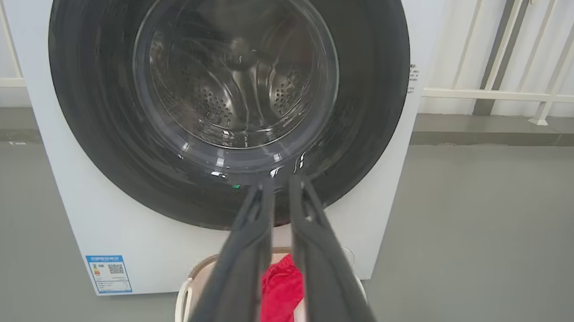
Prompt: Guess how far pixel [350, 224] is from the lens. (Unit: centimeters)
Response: About 57.4 cm.

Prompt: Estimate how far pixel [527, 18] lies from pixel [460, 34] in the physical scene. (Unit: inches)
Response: About 11.1 in.

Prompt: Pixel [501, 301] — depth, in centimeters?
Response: About 72.2 cm.

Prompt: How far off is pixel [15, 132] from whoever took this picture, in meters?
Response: About 1.012 m.

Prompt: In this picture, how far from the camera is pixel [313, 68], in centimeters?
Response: About 46.2 cm.

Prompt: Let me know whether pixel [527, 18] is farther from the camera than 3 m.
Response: No.

